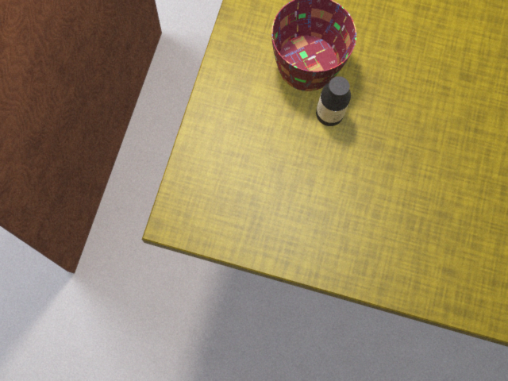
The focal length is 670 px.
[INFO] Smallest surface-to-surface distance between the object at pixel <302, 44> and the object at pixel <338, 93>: 10 mm
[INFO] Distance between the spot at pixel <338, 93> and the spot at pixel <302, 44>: 166 mm
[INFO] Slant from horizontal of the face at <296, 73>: 84 deg
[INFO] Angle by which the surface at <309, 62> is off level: 0 deg
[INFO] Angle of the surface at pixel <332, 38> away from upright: 11 deg
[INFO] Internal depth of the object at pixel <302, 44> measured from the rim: 93 mm
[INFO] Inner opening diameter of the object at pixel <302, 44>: 124 mm
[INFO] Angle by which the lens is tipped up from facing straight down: 16 deg
